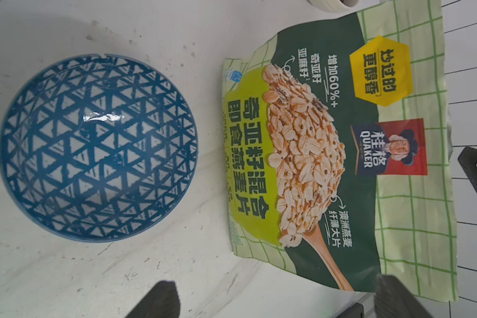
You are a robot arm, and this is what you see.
**Question:** In the unaltered camera image, is the oat pouch at (x=339, y=179) to the left or right of the gripper?
A. left
B. right
**Answer:** B

**Question:** Would a rightward sideways sweep of the gripper, in the camera's view, be the direction that could clip the oat pouch at (x=339, y=179)?
A. no
B. yes
**Answer:** B

